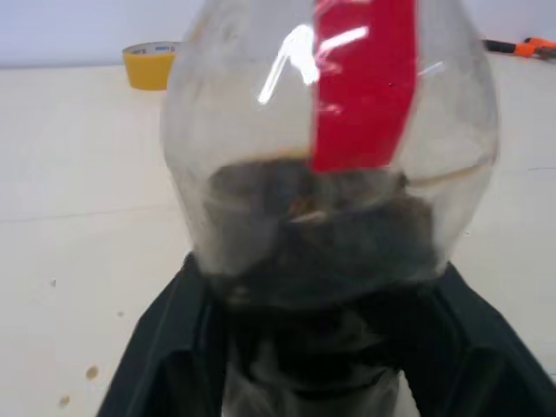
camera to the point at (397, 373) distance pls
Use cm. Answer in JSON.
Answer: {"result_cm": 9.1}
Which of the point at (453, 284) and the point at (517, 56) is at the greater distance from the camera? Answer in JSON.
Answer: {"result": "point at (517, 56)"}
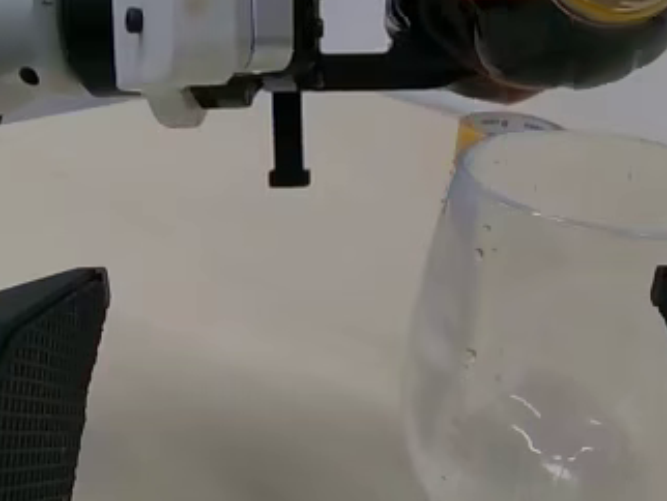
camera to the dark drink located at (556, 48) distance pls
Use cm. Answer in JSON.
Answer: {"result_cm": 19.9}
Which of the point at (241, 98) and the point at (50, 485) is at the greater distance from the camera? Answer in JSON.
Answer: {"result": "point at (241, 98)"}
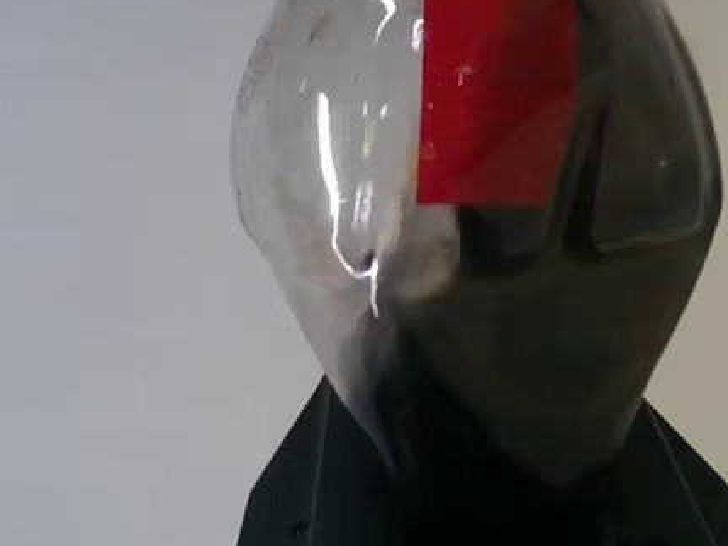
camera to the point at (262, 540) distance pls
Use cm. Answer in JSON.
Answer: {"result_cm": 6.1}
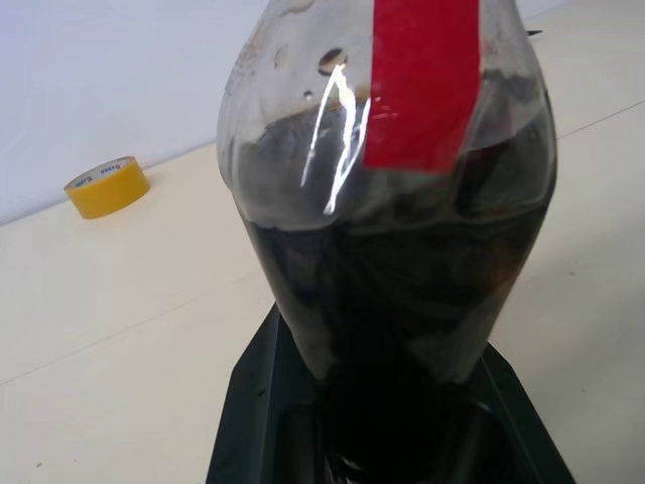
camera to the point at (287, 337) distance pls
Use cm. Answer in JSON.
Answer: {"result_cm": 7.0}
